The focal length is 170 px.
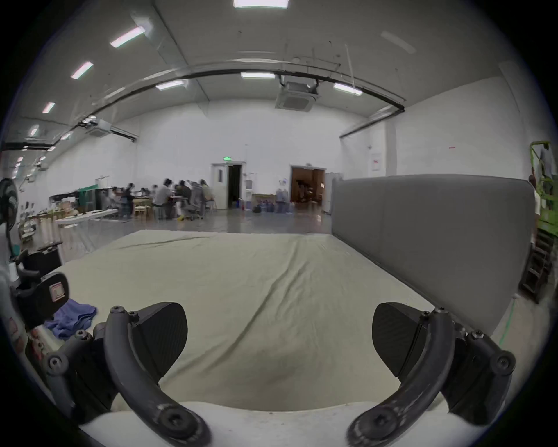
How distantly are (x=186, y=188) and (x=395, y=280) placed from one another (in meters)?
5.100

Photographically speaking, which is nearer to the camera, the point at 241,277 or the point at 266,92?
the point at 241,277

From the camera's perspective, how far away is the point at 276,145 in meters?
6.756

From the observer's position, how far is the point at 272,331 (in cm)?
40.6

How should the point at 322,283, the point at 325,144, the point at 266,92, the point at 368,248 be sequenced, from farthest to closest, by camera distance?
1. the point at 325,144
2. the point at 266,92
3. the point at 368,248
4. the point at 322,283

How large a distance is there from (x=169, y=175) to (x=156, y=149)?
63.63 inches

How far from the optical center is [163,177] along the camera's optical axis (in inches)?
248.76

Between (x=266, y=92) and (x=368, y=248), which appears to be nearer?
(x=368, y=248)

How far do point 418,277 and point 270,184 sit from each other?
6.894 m

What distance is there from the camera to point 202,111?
18.141 feet

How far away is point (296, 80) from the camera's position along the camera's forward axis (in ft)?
15.027

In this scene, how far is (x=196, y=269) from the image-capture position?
72.8 centimetres

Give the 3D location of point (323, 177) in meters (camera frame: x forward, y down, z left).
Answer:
(7.355, -2.178, -2.092)

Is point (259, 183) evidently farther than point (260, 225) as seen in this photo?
Yes

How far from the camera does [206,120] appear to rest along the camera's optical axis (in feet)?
20.087

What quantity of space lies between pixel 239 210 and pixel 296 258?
621.3 cm

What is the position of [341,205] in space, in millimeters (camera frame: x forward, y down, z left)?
(1298, -152, -516)

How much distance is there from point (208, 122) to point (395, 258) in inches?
322.60

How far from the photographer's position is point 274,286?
25.28 inches

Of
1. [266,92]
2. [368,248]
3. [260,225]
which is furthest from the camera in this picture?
[266,92]

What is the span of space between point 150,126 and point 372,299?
9.986 m

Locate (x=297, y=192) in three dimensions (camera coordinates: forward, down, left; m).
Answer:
(8.135, -1.544, -0.914)

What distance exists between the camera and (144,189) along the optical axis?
558.9 centimetres
